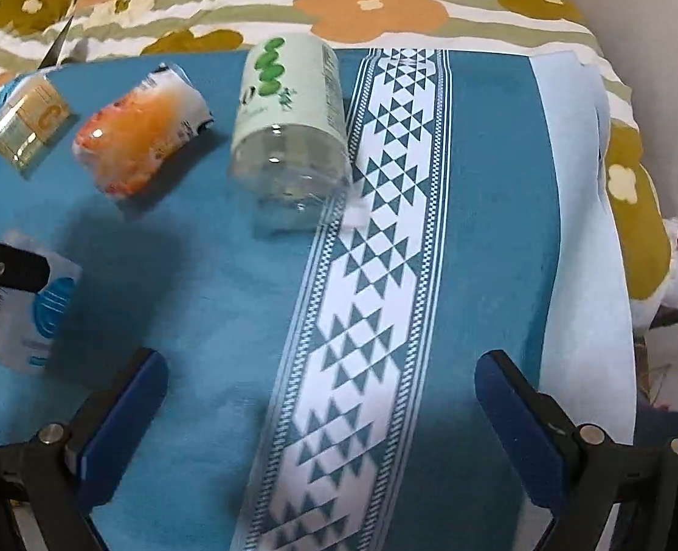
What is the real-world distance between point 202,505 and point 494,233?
0.215 metres

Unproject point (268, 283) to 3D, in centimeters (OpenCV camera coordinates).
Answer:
(-3.7, 0.5, 19.7)

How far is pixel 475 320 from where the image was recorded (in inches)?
7.21

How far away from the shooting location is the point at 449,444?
16.3cm

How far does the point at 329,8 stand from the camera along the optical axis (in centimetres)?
56.7

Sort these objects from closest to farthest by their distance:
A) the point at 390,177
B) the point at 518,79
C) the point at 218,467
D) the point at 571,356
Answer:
the point at 571,356, the point at 218,467, the point at 390,177, the point at 518,79

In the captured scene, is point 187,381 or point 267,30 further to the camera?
point 267,30

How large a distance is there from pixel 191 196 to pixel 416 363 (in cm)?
16.6

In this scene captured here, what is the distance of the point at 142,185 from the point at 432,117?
19.8 cm

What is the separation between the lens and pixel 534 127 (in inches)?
8.85

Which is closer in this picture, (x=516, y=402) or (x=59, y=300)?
(x=516, y=402)

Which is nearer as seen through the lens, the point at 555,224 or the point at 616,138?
the point at 555,224

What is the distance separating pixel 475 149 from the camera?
0.723 ft

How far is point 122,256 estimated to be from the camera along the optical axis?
208 mm

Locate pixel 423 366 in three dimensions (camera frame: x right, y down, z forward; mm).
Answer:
(42, 45, 178)

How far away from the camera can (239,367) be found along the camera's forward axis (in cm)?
18.2

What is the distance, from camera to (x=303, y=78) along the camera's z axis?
17.2 centimetres

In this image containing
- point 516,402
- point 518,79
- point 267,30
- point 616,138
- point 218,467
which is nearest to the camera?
point 516,402

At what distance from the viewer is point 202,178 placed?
0.224 metres

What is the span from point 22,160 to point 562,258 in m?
0.412

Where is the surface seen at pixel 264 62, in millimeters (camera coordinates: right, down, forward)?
(-40, -117, 179)

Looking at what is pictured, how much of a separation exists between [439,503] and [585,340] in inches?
3.94

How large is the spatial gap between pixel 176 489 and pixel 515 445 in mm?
165
